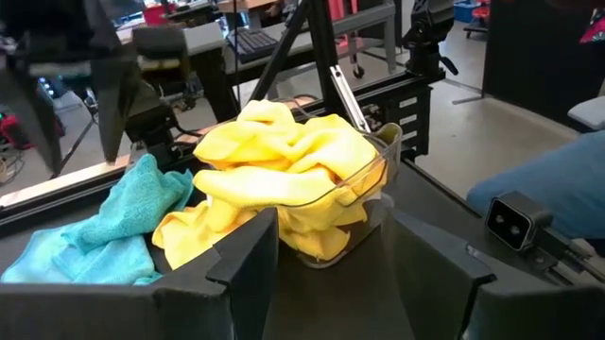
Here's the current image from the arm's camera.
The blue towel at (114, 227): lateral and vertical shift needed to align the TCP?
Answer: The move is 272 millimeters to the left and 156 millimeters down.
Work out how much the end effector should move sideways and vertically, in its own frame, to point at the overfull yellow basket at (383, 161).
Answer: Aligning the claw with the overfull yellow basket at (383, 161) in the tool frame takes 70 millimeters to the right and 41 millimeters down.
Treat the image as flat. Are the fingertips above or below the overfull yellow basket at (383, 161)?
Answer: In the image, the fingertips are below the overfull yellow basket at (383, 161).
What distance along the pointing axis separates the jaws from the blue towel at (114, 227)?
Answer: Approx. 269 millimeters.
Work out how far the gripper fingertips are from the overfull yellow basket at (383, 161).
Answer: Distance is 221 millimeters.
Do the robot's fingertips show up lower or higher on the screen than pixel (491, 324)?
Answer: The robot's fingertips are higher in the picture.
